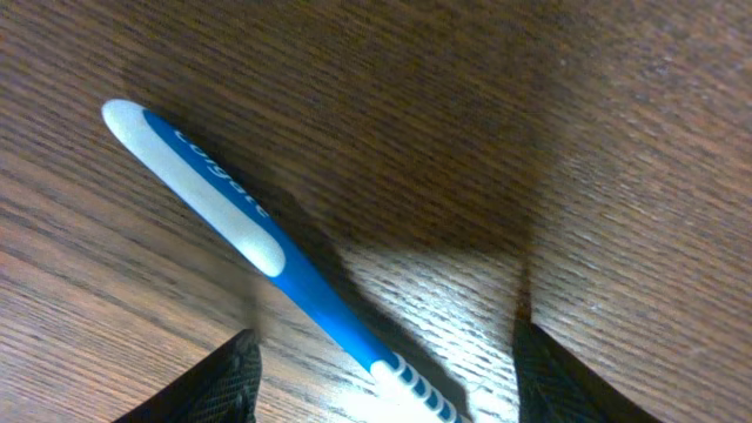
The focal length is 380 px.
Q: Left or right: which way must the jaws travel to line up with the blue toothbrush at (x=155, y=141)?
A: Left.
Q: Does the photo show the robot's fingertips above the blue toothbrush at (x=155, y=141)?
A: No.
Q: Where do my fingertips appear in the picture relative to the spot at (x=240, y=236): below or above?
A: Below.
